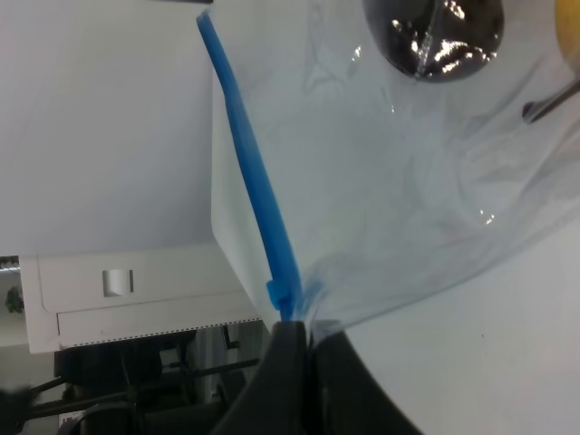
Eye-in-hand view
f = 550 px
From where the picture was taken, the spot at pixel (298, 406) is about 8.6cm away.
From where the picture was taken, the spot at pixel (471, 128) is about 26.5cm away.
From where the picture was taken, the spot at pixel (565, 409) is about 23.3cm away.
From where the picture was taken, the spot at pixel (502, 89) is about 24.7cm away.
From where the picture was taken, the spot at pixel (567, 111) is about 21.8cm away.
From where the picture was taken, the spot at pixel (319, 362) is about 9.7cm away.
In camera coordinates, the spot at pixel (498, 422) has a depth of 27.0cm.
Measured point to point, the spot at pixel (498, 422) and the spot at pixel (502, 89) are 15.8cm apart.
